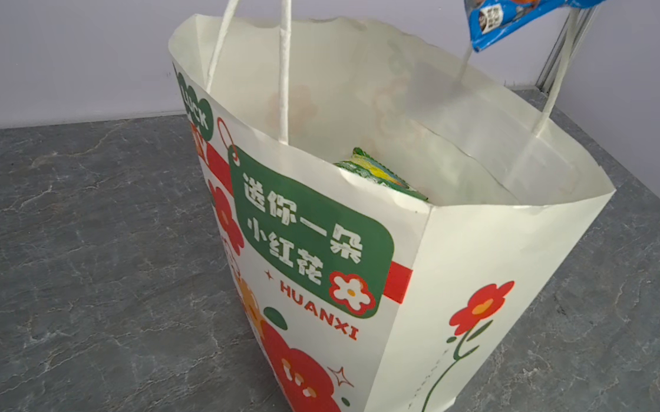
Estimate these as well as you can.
distance between pixel <345, 43> and pixel <485, 371> (centimeters) ... 33
measured depth of pixel <148, 106> (centimeters) ... 65
farther of pixel <161, 241> and pixel <485, 371> ... pixel <161, 241>
pixel <134, 115> z distance from camera (centimeters) ... 63
measured depth of pixel <345, 43> (centimeters) ... 29
distance between pixel <7, 89> and pixel <148, 106> (centimeters) ... 16
